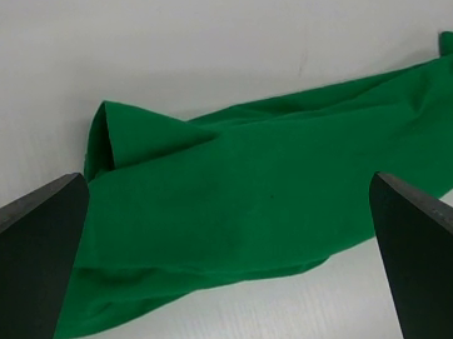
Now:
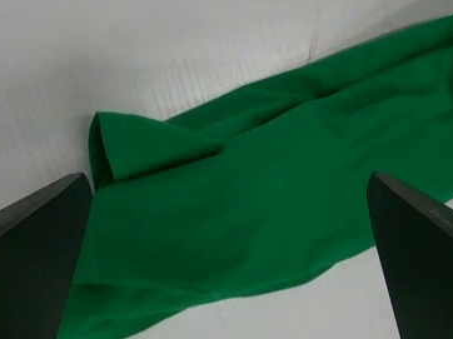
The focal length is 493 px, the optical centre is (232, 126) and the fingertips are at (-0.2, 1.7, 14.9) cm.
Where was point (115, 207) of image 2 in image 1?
[114, 191]
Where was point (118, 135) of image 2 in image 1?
[120, 121]
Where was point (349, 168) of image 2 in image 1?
[336, 165]
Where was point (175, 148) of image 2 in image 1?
[172, 135]
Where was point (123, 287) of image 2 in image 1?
[123, 269]
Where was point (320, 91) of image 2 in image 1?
[305, 108]
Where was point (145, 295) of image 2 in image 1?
[146, 276]
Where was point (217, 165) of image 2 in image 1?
[211, 150]
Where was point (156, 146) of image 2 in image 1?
[154, 132]
